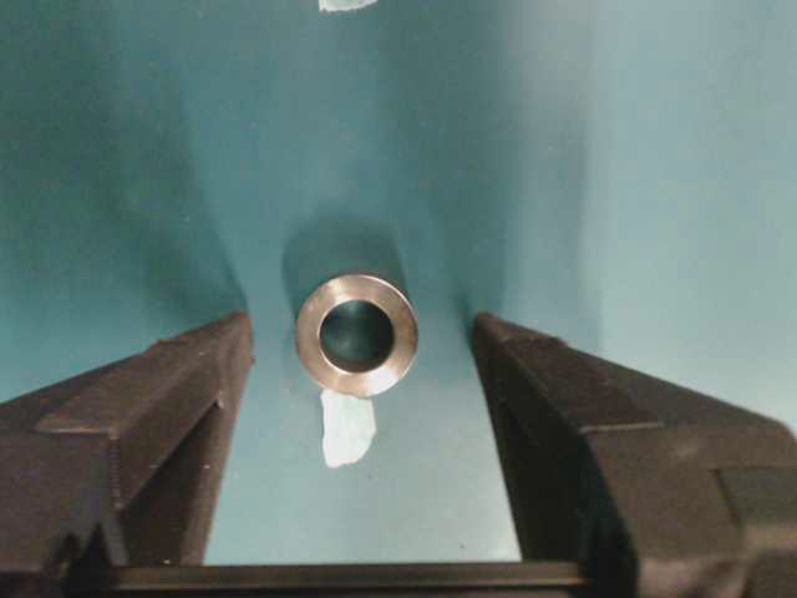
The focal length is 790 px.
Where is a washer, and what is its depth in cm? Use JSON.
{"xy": [356, 333], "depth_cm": 16.2}
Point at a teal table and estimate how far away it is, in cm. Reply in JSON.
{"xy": [697, 187], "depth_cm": 15.8}
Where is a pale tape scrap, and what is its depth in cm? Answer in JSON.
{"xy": [346, 429], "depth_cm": 16.7}
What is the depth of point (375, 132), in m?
0.155
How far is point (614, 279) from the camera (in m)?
0.162
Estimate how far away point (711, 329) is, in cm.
16.4
